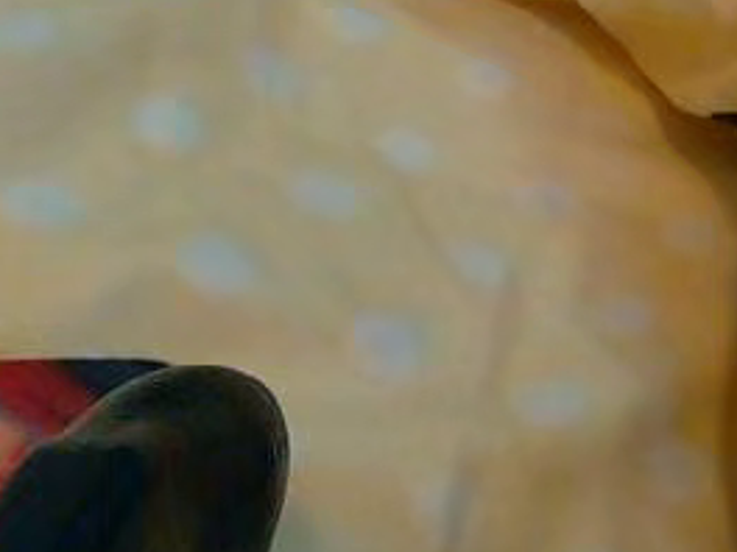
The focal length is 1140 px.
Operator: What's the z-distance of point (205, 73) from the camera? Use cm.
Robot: 21 cm
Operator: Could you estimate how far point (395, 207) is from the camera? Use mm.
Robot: 205 mm
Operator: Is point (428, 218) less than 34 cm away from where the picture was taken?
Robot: yes
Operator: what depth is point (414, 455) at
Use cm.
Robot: 17 cm
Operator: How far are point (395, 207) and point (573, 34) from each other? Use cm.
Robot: 6 cm
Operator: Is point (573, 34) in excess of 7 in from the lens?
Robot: yes
